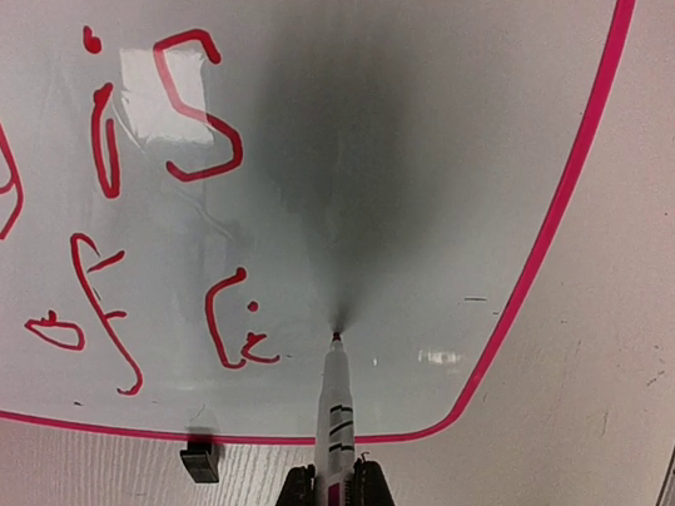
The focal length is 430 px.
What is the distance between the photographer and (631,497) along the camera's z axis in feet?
0.780

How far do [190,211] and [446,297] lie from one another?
93 mm

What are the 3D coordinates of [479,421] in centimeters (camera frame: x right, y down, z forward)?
(8.4, 9.9, 23.2)

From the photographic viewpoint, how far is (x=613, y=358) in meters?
0.247

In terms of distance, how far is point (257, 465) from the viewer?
21.6 centimetres

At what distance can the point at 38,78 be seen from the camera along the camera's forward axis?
0.091 m

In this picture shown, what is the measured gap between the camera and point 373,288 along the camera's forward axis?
0.147 metres

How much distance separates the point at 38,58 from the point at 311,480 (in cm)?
12.5

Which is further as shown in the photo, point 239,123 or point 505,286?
point 505,286

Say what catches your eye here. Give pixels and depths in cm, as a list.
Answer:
- whiteboard (443, 115): 11.2 cm
- white marker (334, 402): 11.5 cm

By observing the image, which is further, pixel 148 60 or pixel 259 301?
pixel 259 301

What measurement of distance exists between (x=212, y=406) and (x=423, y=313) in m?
0.102

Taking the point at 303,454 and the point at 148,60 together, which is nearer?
the point at 148,60

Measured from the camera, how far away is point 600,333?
0.248 metres

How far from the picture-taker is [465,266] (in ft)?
0.479

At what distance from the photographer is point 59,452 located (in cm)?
20.2

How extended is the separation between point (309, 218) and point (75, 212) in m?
0.073

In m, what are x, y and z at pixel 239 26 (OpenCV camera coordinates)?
(-0.023, -0.055, 0.093)
